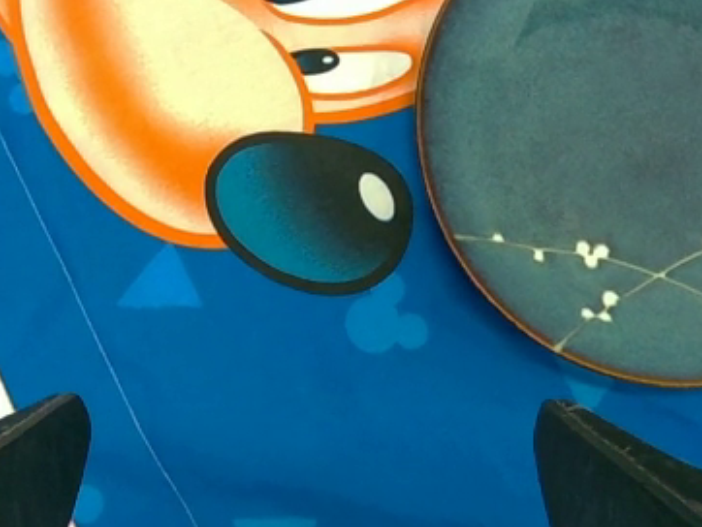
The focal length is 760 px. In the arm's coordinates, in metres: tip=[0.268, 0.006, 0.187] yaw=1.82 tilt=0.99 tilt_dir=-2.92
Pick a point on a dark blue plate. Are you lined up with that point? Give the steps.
Dark blue plate: pixel (677, 121)
Going straight down, the gripper lands at: (305, 408)
Error right in the picture ≈ 0.160 m
Error up in the picture ≈ 0.124 m
Picture right, in the arm's axes = (cos(yaw), sin(yaw)) = (cos(1.82), sin(1.82)) = (-0.247, 0.969)
Picture up, in the arm's axes = (-sin(yaw), cos(yaw)) = (-0.969, -0.247)
Move = error right × picture right + error up × picture up = 0.160 × (-0.247, 0.969) + 0.124 × (-0.969, -0.247) = (-0.160, 0.124) m
New position = tip + move = (0.268, 0.006) + (-0.160, 0.124) = (0.108, 0.130) m
Distance to move = √((-0.160)² + 0.124²) = 0.202 m
Lined up (within 0.02 m)? 0.202 ≥ 0.02, so no
